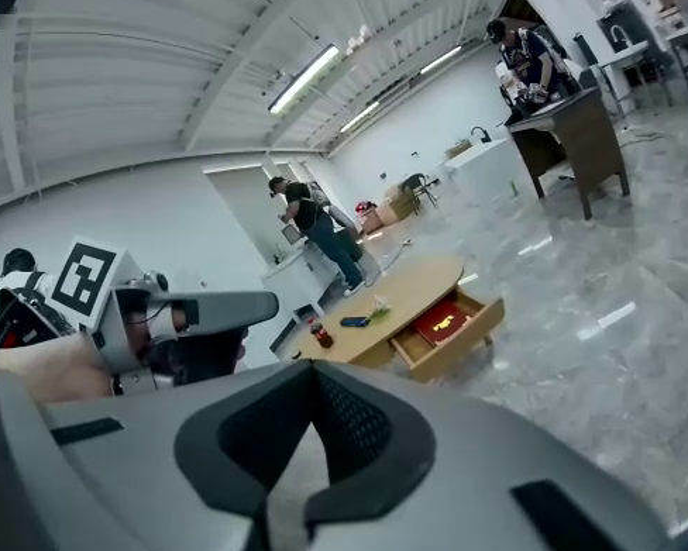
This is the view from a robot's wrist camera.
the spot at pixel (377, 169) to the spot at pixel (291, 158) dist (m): 2.252
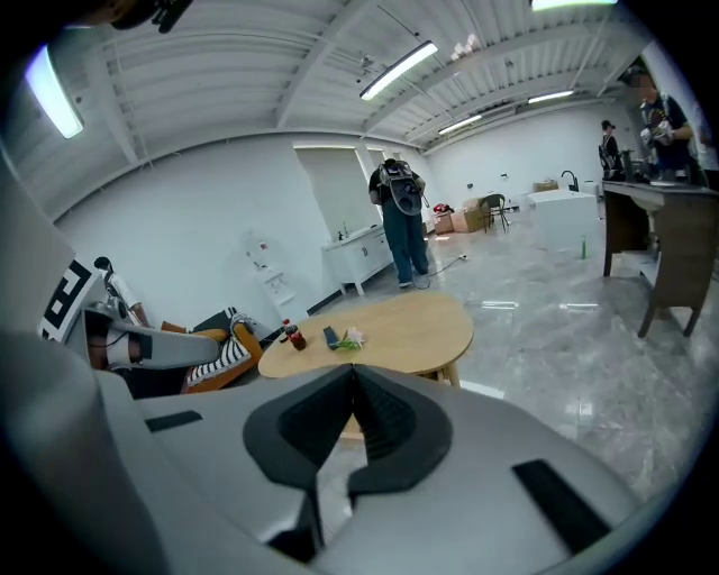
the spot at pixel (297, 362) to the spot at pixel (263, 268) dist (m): 1.402
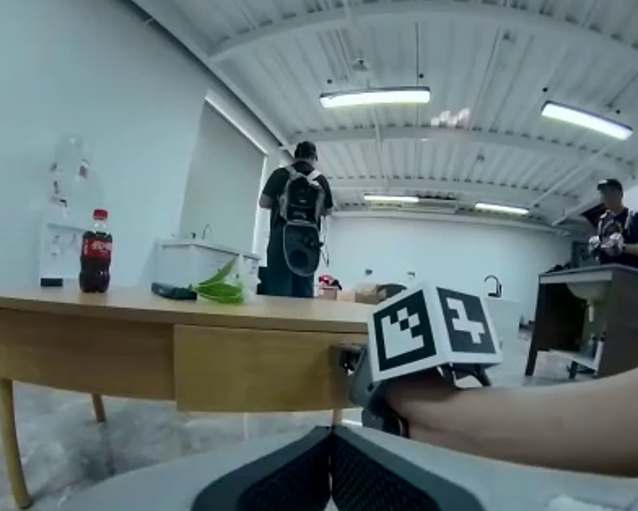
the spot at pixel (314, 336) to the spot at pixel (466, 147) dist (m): 4.370
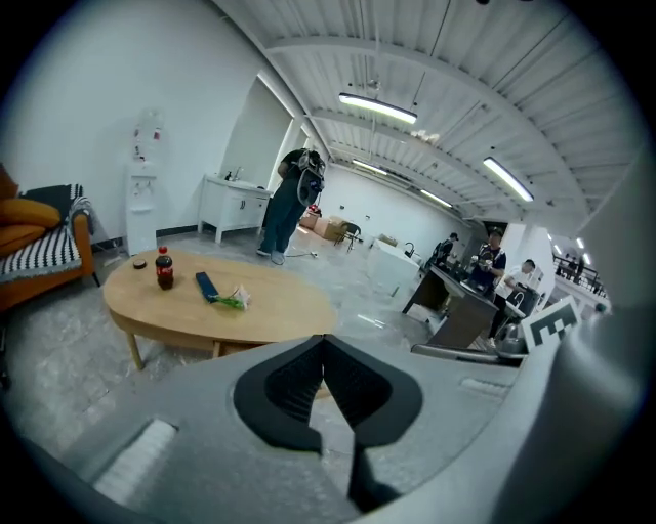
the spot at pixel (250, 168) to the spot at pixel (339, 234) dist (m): 2.793
